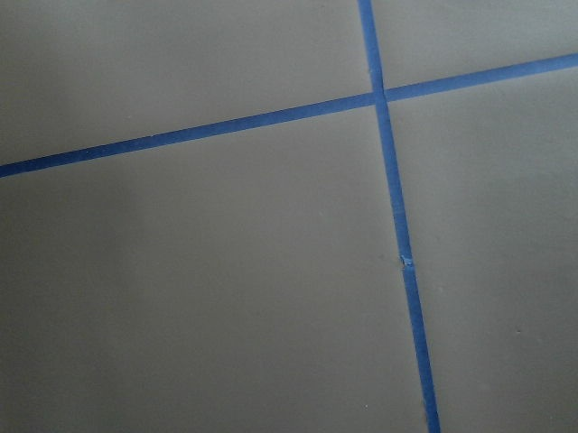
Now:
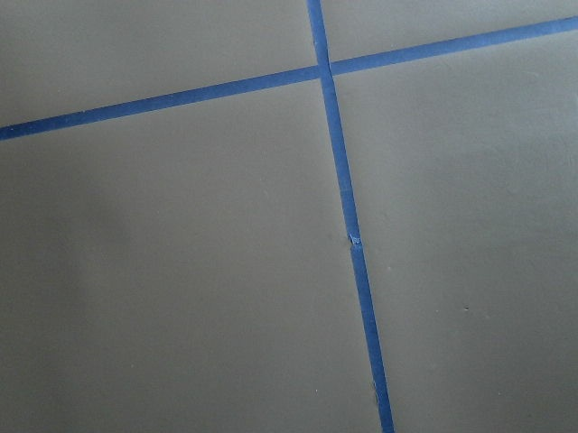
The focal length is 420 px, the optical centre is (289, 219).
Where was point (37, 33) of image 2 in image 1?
[111, 64]
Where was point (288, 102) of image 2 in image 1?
[343, 127]
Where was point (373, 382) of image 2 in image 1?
[423, 400]
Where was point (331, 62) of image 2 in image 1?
[386, 89]
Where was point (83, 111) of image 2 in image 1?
[151, 136]
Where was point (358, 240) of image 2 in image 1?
[410, 261]
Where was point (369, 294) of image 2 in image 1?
[420, 314]
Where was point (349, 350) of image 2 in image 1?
[400, 368]
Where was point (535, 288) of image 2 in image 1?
out of view
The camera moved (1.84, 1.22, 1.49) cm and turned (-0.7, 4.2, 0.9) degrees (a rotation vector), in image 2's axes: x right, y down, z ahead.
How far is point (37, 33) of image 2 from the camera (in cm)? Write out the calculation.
Same point in image 1: (111, 64)
Lens distortion: small
Without the rotation = (111, 64) rotated by (0.7, -4.2, -0.9) degrees = (70, 56)
Disparity in x = 70 - 37 = 33 px
Pixels from centre = 70 - 289 = -219 px
Depth = (focal length × move right - pixels from centre × move ahead) / disparity = (420 × 1.84 - (-219) × 1.49) / 33 = (772.8 - (-326.31)) / 33 = 1099.11 / 33 = 33.3 cm
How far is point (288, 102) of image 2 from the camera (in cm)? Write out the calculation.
Same point in image 1: (343, 127)
Lens distortion: small
Without the rotation = (343, 127) rotated by (0.7, -4.2, -0.9) degrees = (311, 122)
Disparity in x = 311 - 288 = 23 px
Pixels from centre = 311 - 289 = 22 px
Depth = (focal length × move right - pixels from centre × move ahead) / disparity = (420 × 1.84 - 22 × 1.49) / 23 = (772.8 - 32.78) / 23 = 740.02 / 23 = 32.2 cm
